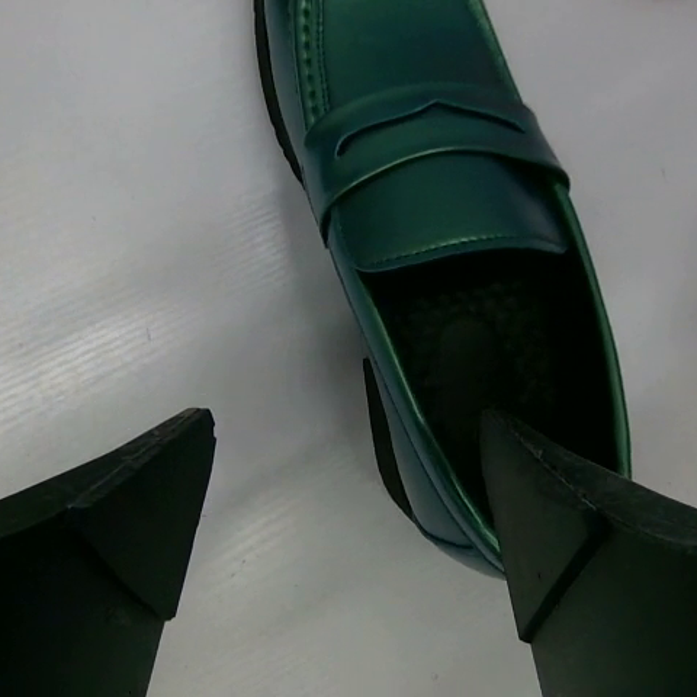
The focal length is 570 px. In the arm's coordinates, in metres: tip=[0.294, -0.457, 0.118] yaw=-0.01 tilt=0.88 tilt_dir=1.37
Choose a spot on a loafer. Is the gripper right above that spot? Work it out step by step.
Loafer: pixel (436, 182)
Spot straight below the gripper: (301, 386)
Error right in the picture ≈ 0.030 m
Error up in the picture ≈ 0.067 m
Picture right, in the arm's axes = (cos(yaw), sin(yaw)) = (cos(-0.01), sin(-0.01)) = (1.000, -0.010)
Picture up, in the arm's axes = (-sin(yaw), cos(yaw)) = (0.010, 1.000)
Move = error right * picture right + error up * picture up = 0.030 * (1.000, -0.010) + 0.067 * (0.010, 1.000) = (0.031, 0.067) m
Goal = tip + move = (0.294, -0.457) + (0.031, 0.067) = (0.325, -0.390) m
Distance to move = sqrt(0.031^2 + 0.067^2) = 0.074 m
Lined up (within 0.02 m)? 0.074 >= 0.02, so no
